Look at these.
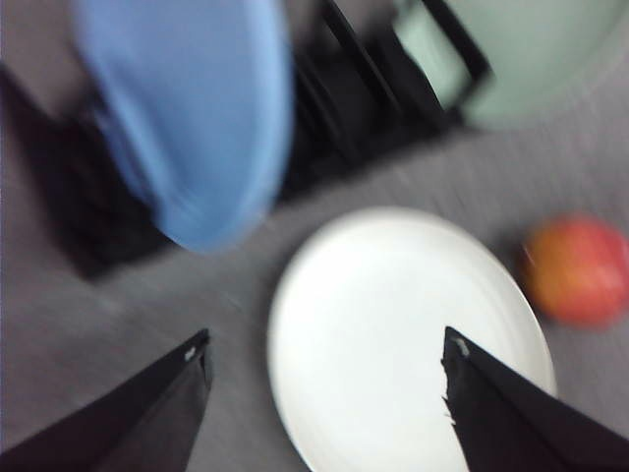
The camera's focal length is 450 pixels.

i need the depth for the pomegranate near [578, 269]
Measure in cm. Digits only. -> 32.2
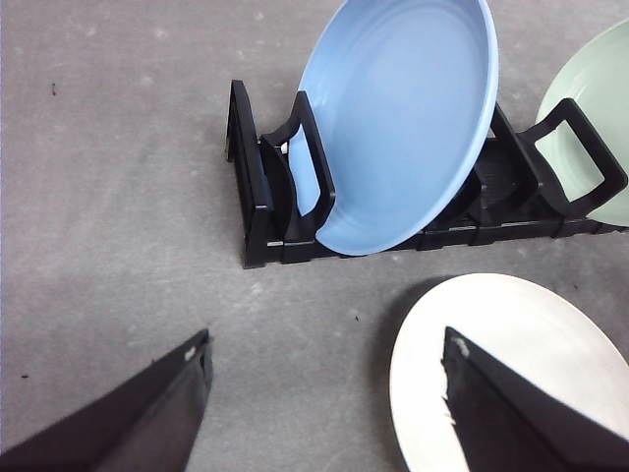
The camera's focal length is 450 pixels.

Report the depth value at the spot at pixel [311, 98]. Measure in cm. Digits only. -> 38.3
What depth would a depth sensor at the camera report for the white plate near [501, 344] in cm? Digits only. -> 36.0
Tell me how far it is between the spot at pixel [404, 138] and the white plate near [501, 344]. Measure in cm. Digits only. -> 18.4
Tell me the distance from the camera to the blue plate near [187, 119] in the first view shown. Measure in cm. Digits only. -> 28.4
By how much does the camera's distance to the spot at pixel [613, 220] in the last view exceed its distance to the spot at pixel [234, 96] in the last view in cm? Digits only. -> 7.6
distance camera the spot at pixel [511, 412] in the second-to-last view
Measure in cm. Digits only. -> 8.6
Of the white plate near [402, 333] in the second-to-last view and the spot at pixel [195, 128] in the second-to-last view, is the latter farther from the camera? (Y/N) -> N
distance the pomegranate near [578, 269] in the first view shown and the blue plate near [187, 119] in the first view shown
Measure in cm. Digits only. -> 28.9
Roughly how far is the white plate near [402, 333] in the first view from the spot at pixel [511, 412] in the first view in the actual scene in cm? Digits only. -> 25.5
